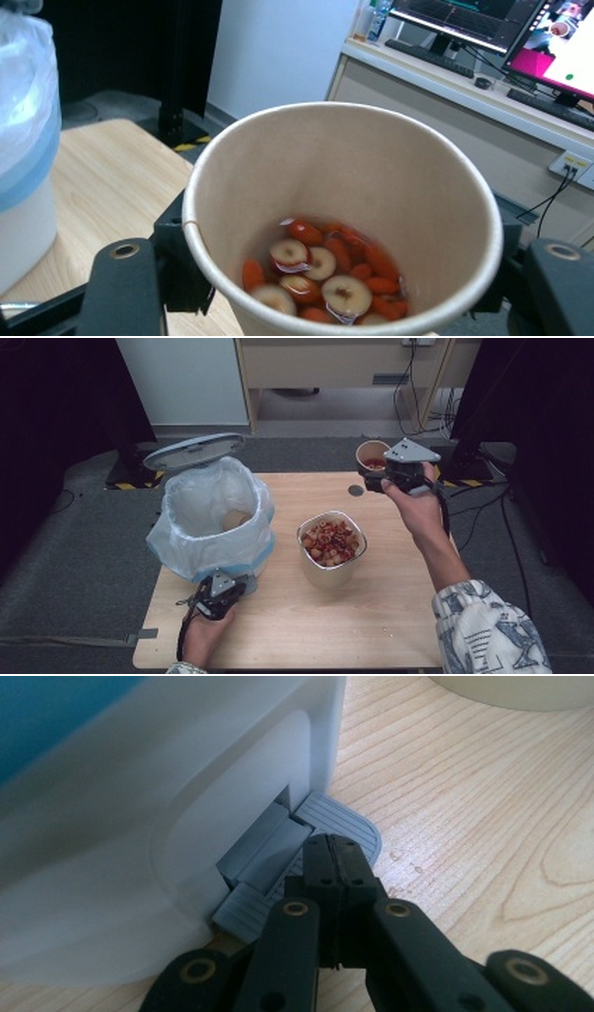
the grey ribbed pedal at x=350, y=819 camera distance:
13.0 centimeters
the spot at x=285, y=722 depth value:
8.7 centimeters
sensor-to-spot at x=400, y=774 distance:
15.4 centimeters
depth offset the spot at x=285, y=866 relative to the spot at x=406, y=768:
-5.3 centimeters
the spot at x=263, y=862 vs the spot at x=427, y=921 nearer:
the spot at x=427, y=921
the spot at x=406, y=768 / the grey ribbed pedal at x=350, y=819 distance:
5.0 centimeters
